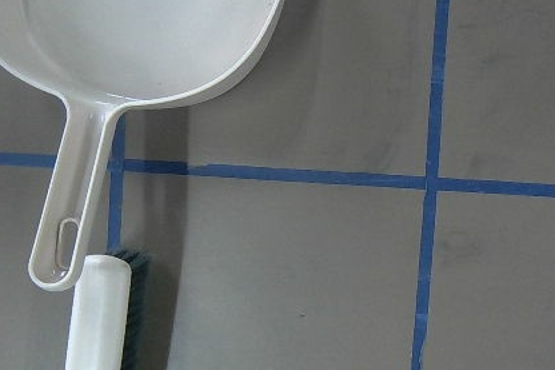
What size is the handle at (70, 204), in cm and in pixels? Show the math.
Physical size ≈ 13.1 cm
Edge pixels: (50, 290), (95, 105)
Size in the image = sqrt((95 - 50)^2 + (290 - 105)^2) = 190 px
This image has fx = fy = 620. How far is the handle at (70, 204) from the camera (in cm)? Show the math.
Distance from the camera = focal length * physical size / size in the image = 620 * 13.1 / 190 = 42.7 cm
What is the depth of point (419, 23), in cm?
47.1
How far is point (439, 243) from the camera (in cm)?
47.8
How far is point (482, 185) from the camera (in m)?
0.475
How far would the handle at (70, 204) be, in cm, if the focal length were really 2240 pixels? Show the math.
Distance from the camera = focal length * physical size / size in the image = 2240 * 13.1 / 190 = 154.4 cm
